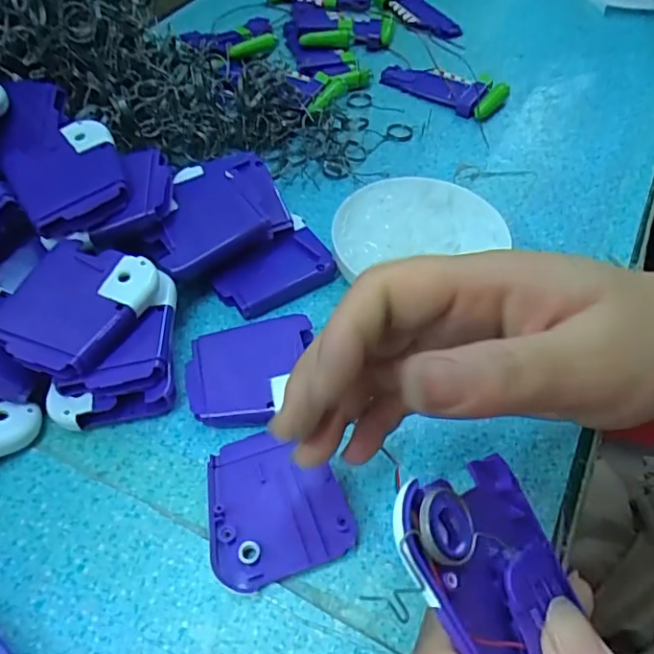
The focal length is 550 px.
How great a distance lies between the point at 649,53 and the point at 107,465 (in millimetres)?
504

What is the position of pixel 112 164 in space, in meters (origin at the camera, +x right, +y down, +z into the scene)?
(-0.103, -0.078, 0.267)

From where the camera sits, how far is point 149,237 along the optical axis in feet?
0.877

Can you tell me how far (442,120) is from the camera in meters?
0.390

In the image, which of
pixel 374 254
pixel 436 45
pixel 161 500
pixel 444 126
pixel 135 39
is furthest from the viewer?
pixel 436 45

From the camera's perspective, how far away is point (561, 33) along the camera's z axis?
1.542 ft

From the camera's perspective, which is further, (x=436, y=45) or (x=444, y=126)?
(x=436, y=45)

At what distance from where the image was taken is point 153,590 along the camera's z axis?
0.650ft

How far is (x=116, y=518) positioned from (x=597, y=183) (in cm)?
33.1

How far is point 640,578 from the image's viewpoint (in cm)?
31.0

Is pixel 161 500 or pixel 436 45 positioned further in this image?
pixel 436 45

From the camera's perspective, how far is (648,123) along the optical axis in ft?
1.281

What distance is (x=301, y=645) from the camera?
0.615ft

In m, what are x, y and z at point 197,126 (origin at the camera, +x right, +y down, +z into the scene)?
(-0.079, -0.122, 0.339)

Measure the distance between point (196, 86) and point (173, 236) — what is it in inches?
4.50

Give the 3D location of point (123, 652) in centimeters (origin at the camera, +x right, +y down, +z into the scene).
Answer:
(-7.0, 11.2, 18.6)

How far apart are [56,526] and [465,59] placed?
0.424 m

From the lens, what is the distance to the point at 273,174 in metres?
0.351

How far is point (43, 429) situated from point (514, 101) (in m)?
0.372

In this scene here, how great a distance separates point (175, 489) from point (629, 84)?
1.421ft

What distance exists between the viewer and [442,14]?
492 mm

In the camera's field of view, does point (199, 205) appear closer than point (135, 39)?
Yes

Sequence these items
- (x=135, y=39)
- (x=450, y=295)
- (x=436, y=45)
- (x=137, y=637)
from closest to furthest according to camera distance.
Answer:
(x=450, y=295)
(x=137, y=637)
(x=135, y=39)
(x=436, y=45)
